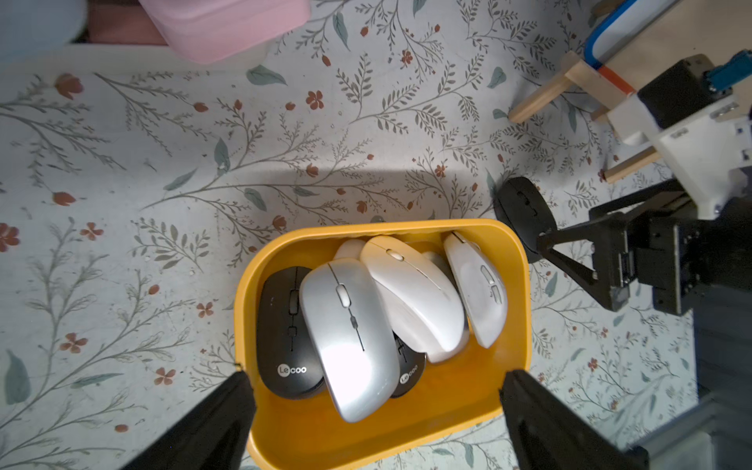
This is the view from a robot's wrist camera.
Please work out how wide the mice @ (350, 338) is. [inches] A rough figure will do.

My estimate is 2 inches.

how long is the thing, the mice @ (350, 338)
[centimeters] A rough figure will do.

Probably 11 centimeters.

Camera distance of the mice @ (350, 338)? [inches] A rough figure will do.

It's roughly 7 inches from the lens.

